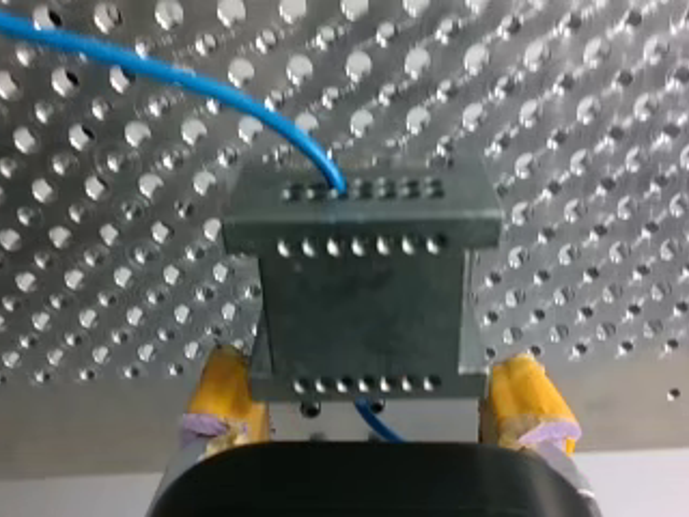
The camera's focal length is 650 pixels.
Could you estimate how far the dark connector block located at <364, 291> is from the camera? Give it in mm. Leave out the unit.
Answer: 101
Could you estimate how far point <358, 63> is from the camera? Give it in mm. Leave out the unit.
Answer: 222
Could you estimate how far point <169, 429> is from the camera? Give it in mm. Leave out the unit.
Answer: 312
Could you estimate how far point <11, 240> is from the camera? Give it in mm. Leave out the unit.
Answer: 262
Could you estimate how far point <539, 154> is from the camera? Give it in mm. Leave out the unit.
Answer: 237
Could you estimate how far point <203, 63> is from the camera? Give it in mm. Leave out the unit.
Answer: 223
